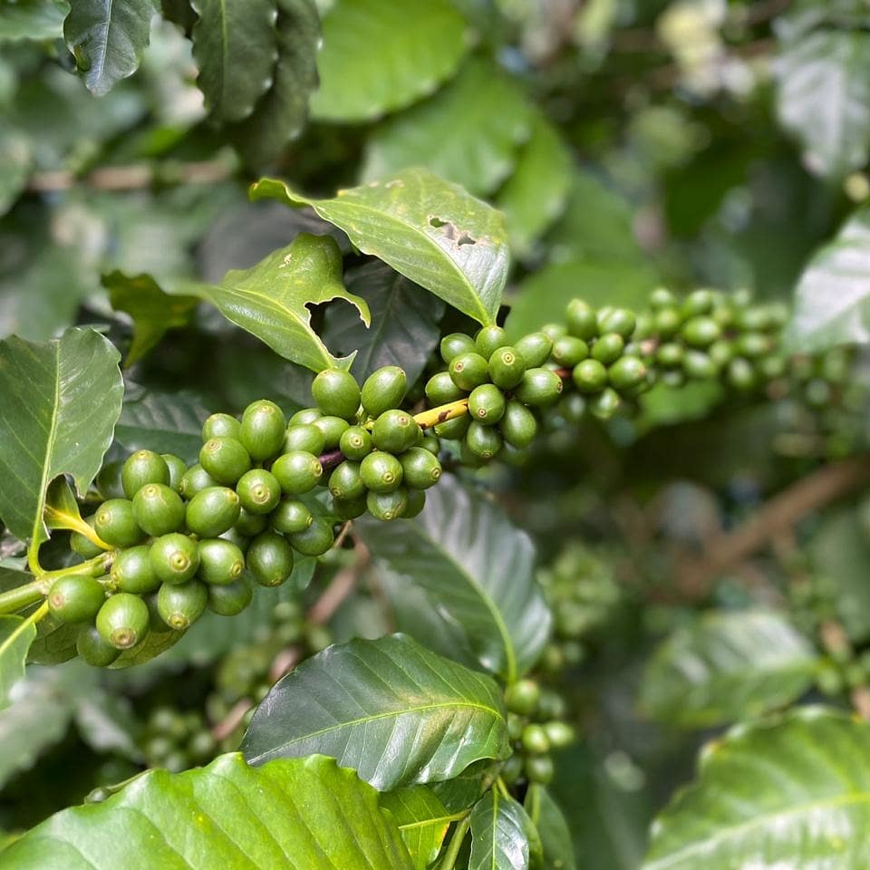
* **est. distance the green coffee cherry at (262, 430) to the coffee berry stalk at (370, 457):** 0.027 m
* **the green leaf at (381, 712) width, estimated:** 0.040 m
* **the green coffee cherry at (262, 430) grip opening:** 0.011 m
* **farther target (the cluster of green coffee berries at (534, 732), the green coffee cherry at (262, 430)):** the cluster of green coffee berries
